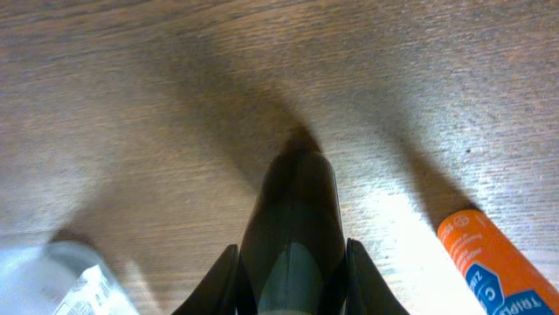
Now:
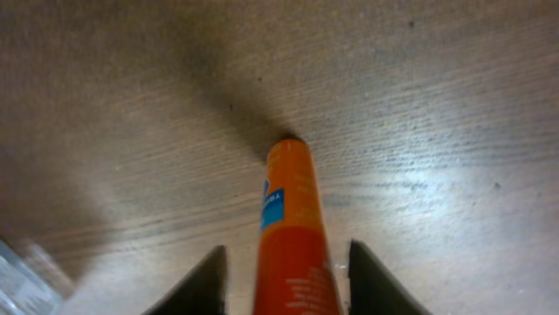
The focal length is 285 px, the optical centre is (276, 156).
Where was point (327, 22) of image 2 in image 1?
out of view
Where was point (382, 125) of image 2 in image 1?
out of view
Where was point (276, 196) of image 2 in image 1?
[533, 302]
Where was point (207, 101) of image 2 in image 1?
[402, 164]
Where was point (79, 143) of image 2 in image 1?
[242, 189]
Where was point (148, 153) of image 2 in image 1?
hidden
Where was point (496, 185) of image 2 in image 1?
out of view
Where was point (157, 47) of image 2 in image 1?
[373, 106]
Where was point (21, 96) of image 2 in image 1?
[199, 136]
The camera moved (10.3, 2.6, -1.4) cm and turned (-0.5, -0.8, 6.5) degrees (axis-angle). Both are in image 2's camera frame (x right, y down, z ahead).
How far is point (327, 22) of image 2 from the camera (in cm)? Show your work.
Same point in image 1: out of view, so can't triangulate
Depth: about 13.8 cm
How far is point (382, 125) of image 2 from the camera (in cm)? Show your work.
Same point in image 1: out of view, so can't triangulate
Depth: about 16.3 cm
